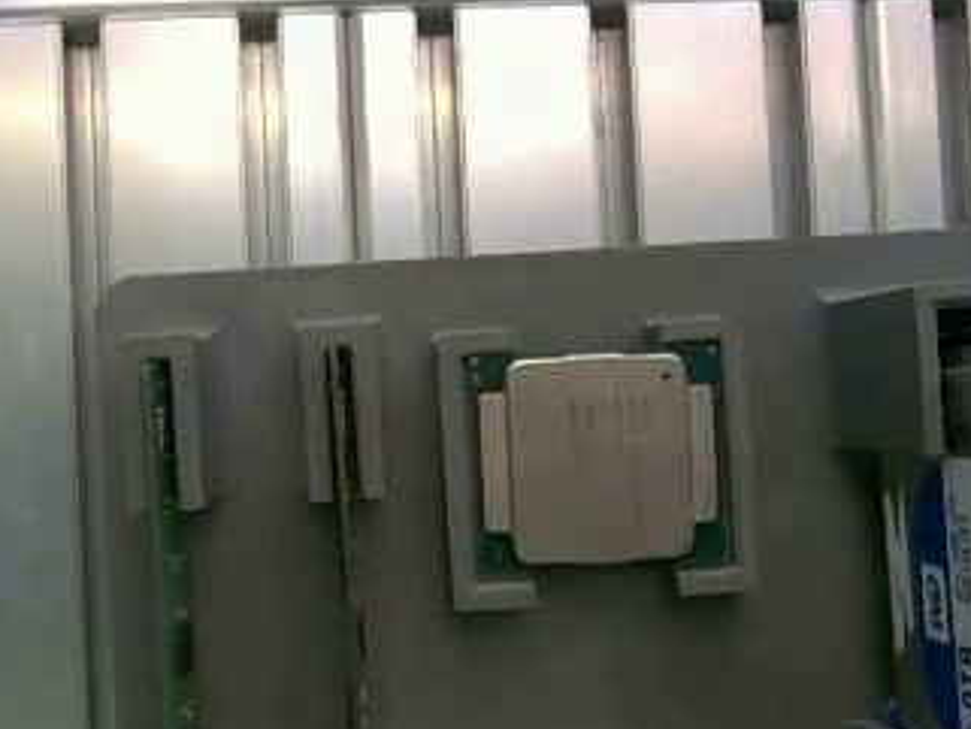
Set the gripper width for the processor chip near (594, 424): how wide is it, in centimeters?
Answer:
4 cm
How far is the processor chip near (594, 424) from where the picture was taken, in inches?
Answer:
10 in
